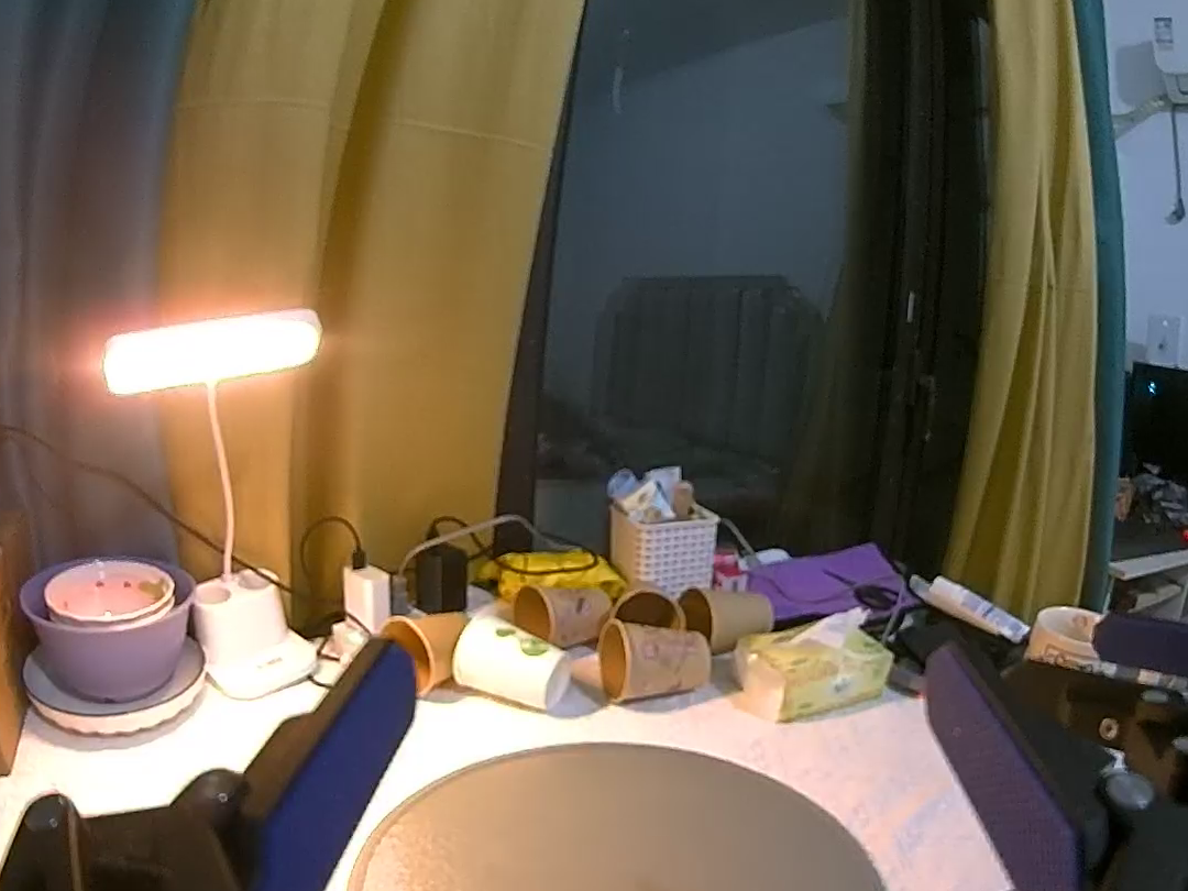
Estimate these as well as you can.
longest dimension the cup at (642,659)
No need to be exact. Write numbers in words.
One hundred millimetres
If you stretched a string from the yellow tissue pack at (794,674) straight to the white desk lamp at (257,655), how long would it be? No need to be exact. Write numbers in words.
Four hundred seventy-three millimetres
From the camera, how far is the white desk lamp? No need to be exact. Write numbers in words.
Five hundred three millimetres
